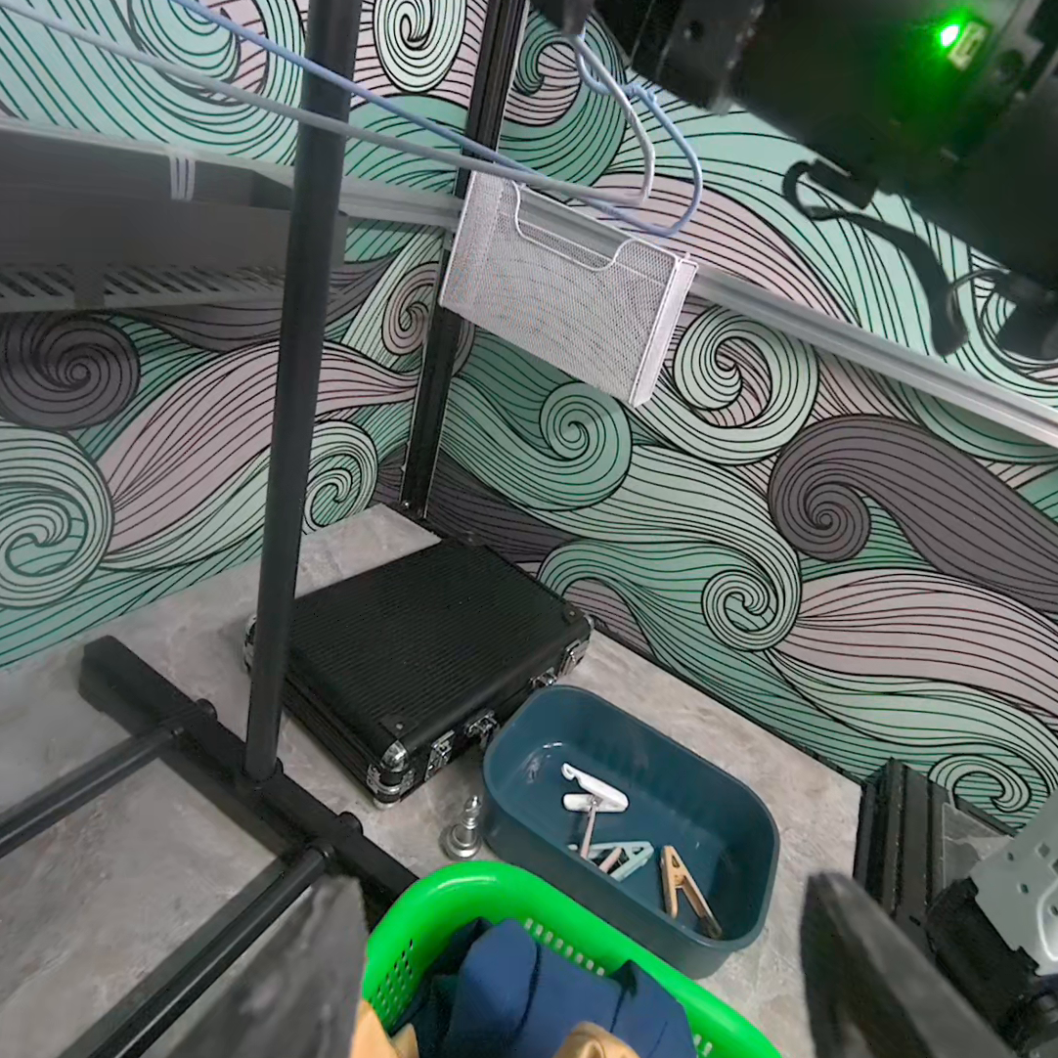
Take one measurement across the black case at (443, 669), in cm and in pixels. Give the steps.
True size ≈ 20.9 cm
Opposite edges: (357, 575), (496, 728)
Size in the image = √((496 - 357)² + (728 - 575)²) = 207 px
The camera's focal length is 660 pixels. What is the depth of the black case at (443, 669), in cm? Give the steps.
Distance = focal length × true size / size in the image = 660 × 20.9 / 207 = 66.6 cm
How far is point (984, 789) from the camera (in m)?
0.755
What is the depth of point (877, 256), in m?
0.660
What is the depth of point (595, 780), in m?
0.608
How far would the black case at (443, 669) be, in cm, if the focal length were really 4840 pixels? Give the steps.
Distance = focal length × true size / size in the image = 4840 × 20.9 / 207 = 488.7 cm
